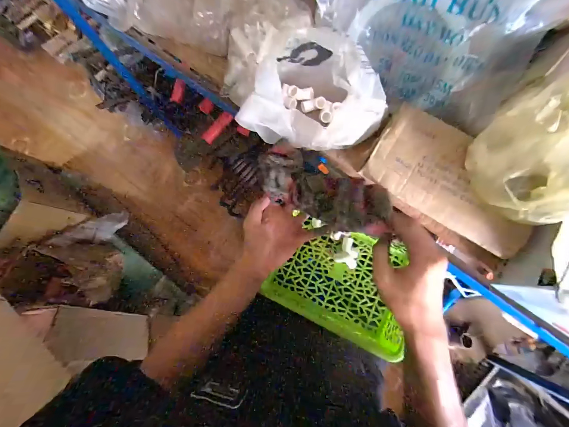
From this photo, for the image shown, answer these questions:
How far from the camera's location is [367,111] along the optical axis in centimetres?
35.7

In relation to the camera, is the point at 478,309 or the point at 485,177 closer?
the point at 485,177

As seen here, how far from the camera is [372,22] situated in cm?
37.5

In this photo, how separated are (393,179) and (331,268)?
24.4cm

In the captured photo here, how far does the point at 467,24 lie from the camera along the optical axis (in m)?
0.315

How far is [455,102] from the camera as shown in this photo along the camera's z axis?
380 millimetres

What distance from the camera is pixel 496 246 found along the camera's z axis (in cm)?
36.0

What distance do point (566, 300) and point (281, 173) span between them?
383mm

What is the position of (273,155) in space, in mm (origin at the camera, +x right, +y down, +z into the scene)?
(-17, -91, 392)

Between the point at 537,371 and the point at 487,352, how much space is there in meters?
0.451

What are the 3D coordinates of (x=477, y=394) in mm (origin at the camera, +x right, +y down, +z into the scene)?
(631, 590, 818)

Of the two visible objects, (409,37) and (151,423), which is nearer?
(151,423)

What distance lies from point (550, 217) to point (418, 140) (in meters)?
0.184

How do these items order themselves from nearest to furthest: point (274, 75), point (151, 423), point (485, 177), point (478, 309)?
point (151, 423) < point (485, 177) < point (274, 75) < point (478, 309)

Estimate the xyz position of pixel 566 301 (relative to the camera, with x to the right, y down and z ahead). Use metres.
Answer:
(0.334, 0.104, 0.296)

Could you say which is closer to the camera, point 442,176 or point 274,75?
point 442,176

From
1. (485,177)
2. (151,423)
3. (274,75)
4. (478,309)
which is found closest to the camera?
(151,423)

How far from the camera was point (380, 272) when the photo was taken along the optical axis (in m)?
0.314

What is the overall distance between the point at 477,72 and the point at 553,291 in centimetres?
30.4

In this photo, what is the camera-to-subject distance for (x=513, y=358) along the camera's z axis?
1.032m

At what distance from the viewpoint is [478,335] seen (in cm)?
79.2

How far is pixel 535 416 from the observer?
0.817m

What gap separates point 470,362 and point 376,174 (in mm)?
843
